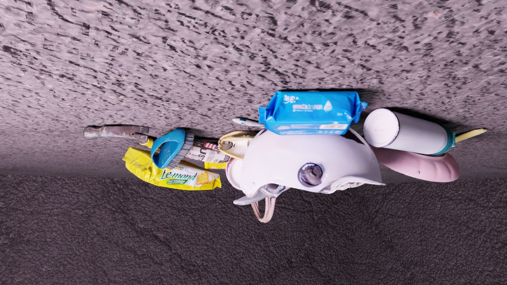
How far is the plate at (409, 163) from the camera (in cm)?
79.2
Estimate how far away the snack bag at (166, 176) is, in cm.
99.5
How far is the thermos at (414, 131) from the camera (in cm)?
68.2
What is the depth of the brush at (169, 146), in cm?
81.8
